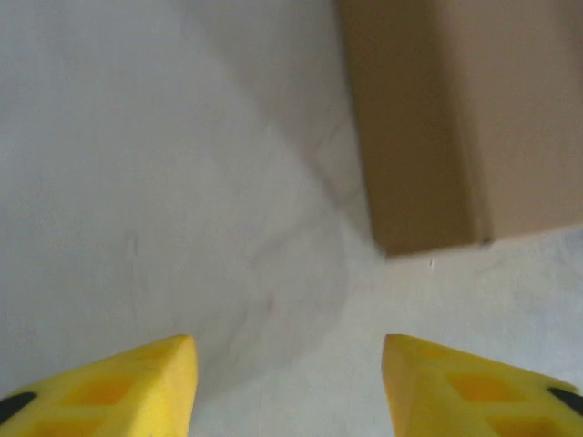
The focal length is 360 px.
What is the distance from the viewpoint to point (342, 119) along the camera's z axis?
163mm

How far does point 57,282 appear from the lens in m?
0.11

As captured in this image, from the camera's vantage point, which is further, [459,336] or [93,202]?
[459,336]

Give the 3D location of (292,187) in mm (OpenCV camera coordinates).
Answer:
(3, -13, 147)

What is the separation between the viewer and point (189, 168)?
0.13m

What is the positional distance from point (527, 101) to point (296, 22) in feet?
0.33

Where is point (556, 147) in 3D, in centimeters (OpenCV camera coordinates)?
(10.4, -2.8, 13.7)

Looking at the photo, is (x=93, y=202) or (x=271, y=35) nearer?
(x=93, y=202)

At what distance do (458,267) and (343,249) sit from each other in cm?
7.2

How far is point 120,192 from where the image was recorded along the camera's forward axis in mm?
117

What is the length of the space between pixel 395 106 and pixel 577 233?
0.622 feet

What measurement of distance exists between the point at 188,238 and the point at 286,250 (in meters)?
0.04

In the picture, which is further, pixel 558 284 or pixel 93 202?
pixel 558 284

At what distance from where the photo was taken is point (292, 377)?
13.6 cm

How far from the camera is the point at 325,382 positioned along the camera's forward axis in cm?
14.1

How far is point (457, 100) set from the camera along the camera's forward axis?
11.9 cm

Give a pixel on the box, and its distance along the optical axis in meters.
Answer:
[465,118], 0.118 meters

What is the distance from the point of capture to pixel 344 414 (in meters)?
0.14
